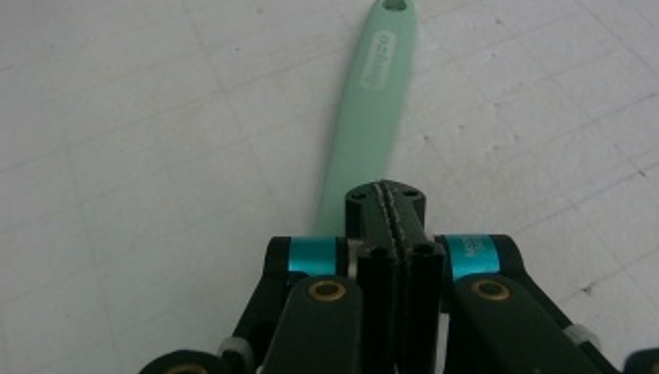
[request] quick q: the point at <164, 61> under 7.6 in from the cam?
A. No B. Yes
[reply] B
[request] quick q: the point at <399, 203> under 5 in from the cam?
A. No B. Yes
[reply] B
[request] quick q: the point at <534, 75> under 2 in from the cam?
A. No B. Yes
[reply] A
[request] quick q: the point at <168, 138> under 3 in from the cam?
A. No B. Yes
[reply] A
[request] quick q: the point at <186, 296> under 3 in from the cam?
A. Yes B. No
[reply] B
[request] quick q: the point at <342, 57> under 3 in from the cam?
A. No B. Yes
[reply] A
